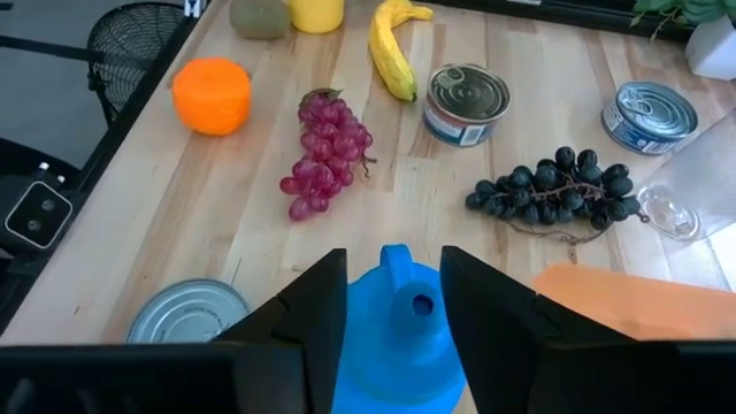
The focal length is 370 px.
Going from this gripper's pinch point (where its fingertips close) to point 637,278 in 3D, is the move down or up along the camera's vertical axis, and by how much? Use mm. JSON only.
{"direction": "down", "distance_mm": 35}

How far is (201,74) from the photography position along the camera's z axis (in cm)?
35.1

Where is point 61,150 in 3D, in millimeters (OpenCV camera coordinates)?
(-1059, -185, 1290)

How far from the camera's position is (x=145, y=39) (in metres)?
0.971

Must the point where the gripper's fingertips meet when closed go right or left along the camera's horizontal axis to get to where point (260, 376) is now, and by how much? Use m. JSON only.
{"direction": "left", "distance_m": 0.022}

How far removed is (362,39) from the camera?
482mm

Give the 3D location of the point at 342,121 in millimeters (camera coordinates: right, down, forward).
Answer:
(-22, -78, 356)

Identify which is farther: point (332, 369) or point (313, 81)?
point (313, 81)

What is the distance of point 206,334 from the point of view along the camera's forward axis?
25.7 cm

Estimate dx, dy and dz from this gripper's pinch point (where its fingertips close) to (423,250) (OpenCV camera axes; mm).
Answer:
(41, 23, 227)

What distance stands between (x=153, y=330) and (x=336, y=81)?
0.315m

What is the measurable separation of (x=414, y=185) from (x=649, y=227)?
236mm

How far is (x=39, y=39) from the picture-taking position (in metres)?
1.590

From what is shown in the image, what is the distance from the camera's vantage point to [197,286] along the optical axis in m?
0.273

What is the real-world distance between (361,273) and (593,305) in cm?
19.6

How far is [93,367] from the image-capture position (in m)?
0.034

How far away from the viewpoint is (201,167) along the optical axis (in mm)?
363

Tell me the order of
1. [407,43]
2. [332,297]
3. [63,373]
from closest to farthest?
[63,373], [332,297], [407,43]

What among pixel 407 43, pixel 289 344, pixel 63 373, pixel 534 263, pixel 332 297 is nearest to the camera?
pixel 63 373

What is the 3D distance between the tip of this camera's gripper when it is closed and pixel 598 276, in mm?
223

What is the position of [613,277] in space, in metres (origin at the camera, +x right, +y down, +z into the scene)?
(0.176, 0.053, 0.264)

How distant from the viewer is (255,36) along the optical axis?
1.502 feet

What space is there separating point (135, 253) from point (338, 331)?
0.295 m

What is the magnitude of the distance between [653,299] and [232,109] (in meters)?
0.391

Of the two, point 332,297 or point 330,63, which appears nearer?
point 332,297

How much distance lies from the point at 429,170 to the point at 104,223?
0.304 metres

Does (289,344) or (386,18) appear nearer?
(289,344)
